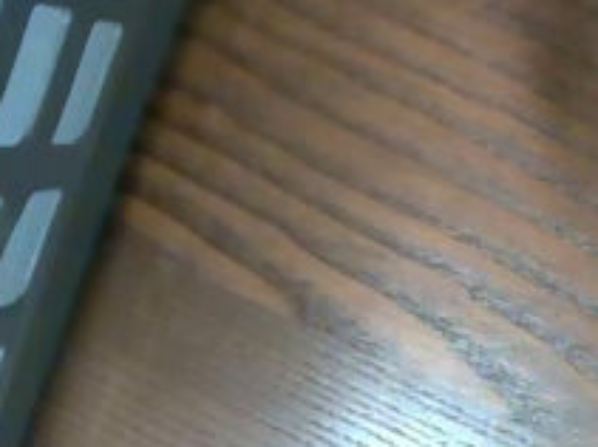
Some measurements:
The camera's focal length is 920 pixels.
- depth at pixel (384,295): 23 cm.
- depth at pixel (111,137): 23 cm.
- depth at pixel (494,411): 22 cm.
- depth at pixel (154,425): 26 cm.
